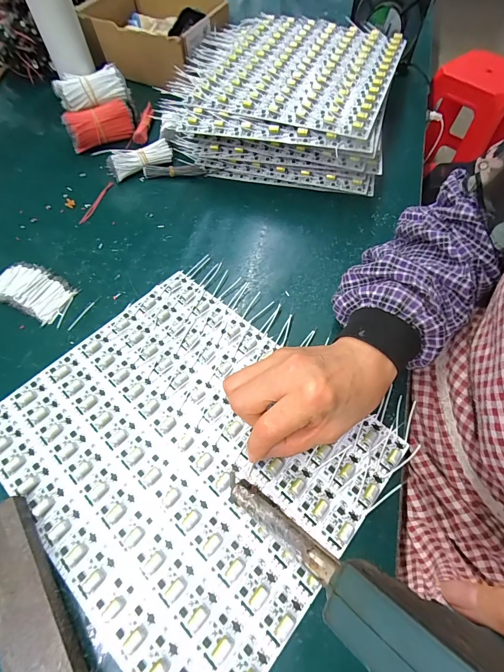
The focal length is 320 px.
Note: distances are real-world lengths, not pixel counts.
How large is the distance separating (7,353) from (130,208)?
0.237 m

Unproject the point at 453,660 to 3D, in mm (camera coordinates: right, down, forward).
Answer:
(67, 109, 107)

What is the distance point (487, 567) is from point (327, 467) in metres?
0.192

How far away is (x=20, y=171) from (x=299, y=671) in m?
0.648

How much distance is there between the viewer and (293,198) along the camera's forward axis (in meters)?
0.434

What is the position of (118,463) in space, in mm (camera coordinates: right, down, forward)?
(-109, 104, 260)

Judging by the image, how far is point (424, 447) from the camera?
1.074ft

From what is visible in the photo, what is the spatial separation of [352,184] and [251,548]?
16.80 inches

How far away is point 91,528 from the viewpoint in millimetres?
237

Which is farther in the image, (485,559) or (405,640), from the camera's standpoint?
(485,559)

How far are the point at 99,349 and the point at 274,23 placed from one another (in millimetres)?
597

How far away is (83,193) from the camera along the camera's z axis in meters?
0.447

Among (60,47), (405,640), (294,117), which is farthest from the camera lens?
(60,47)

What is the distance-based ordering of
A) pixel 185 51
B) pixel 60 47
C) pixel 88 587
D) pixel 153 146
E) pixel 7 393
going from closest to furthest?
pixel 88 587 < pixel 7 393 < pixel 153 146 < pixel 185 51 < pixel 60 47

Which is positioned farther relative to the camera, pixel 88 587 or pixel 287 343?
pixel 287 343

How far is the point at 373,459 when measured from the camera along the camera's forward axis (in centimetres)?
26.2

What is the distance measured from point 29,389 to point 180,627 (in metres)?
0.227

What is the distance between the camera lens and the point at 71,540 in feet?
0.764

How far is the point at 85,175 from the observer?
46.8cm

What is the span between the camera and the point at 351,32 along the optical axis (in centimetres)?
49.8

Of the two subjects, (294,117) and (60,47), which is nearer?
(294,117)

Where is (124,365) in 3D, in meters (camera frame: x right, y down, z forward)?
(-0.123, 0.028, 0.306)

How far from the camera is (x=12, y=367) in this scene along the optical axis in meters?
0.306
